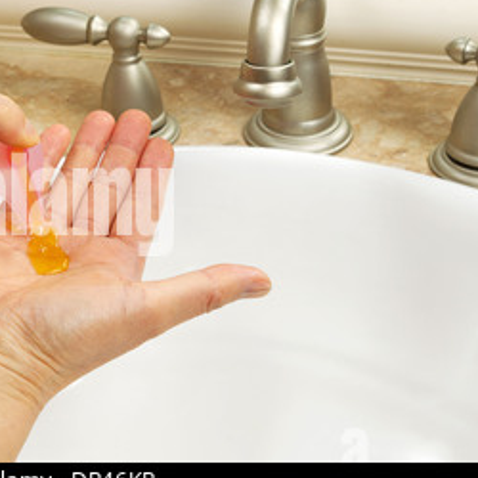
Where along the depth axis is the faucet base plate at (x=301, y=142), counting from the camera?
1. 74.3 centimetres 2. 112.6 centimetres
1
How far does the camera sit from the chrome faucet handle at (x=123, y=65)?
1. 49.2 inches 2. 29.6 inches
2
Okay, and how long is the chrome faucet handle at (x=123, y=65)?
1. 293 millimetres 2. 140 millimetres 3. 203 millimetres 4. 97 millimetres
4
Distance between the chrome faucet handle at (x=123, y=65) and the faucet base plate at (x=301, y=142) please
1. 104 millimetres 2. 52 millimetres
1
